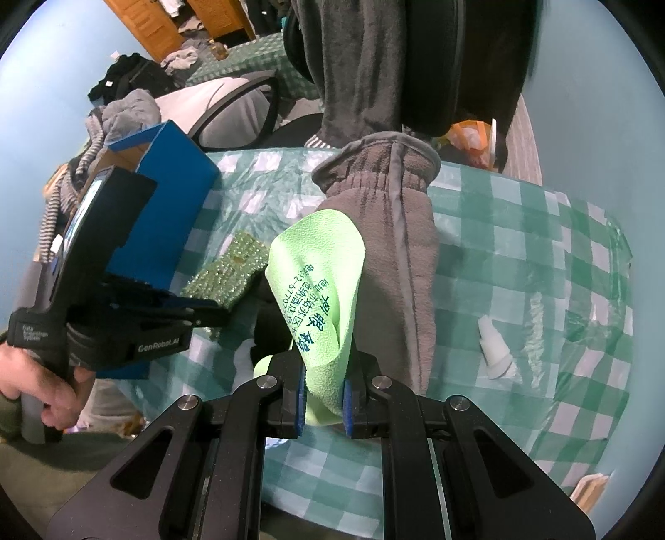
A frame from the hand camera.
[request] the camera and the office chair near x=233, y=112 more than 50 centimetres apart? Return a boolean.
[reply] True
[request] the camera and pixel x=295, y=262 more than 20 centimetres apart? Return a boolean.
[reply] False
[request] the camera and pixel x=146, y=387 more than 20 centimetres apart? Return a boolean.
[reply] True
